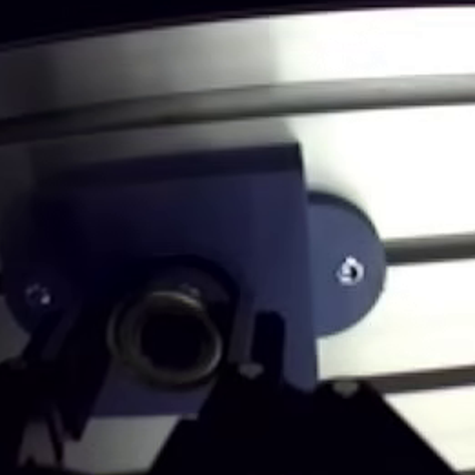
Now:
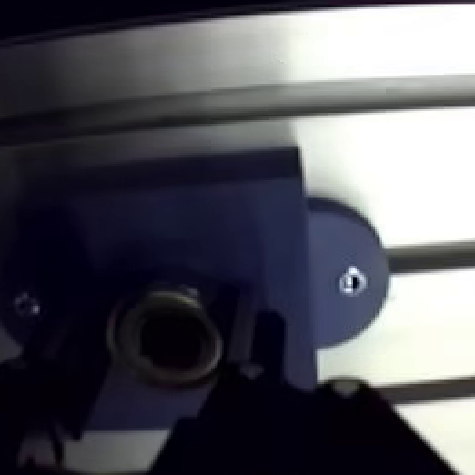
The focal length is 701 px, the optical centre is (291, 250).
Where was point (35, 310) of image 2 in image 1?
[45, 300]
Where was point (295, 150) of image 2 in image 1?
[295, 146]
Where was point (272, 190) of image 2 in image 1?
[269, 185]
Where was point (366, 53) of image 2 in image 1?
[357, 54]
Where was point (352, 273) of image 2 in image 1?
[350, 264]
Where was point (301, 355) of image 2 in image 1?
[300, 351]
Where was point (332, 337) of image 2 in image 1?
[331, 326]
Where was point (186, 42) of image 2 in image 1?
[183, 45]
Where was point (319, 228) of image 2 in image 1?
[318, 221]
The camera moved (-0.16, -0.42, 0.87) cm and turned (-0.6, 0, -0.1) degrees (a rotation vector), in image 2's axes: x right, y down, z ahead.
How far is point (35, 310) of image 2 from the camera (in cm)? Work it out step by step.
Match in image 1: (45, 300)
Lens distortion: too large to triangulate
Depth by eye ≈ 19.8 cm
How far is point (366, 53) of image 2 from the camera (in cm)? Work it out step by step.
Match in image 1: (357, 54)
Lens distortion: too large to triangulate
Depth by eye ≈ 17.9 cm
